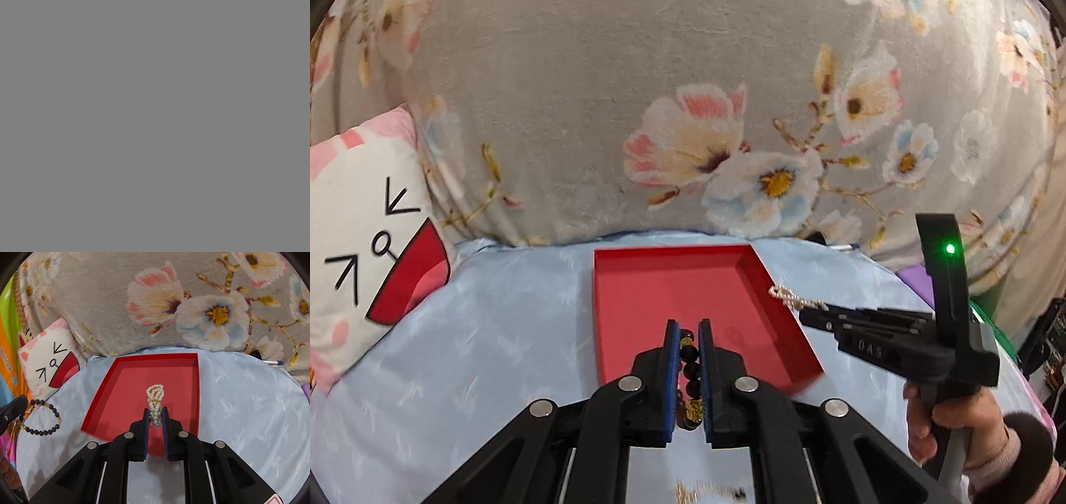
**Question:** From the camera, how far is the spot at (124, 358) (cm)? No need to be exact. Answer in JSON.
**Answer:** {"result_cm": 35}

**Question:** Order the pale blue bedspread at (242, 406) and the red tray at (108, 391) by distance to the camera: which is closest? Answer in JSON.
**Answer:** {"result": "pale blue bedspread"}

**Question:** Estimate the extra distance from the camera to the spot at (112, 314) compared with the spot at (67, 459). Report lengths in cm. No need to be exact. Answer in JSON.
**Answer:** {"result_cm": 14}

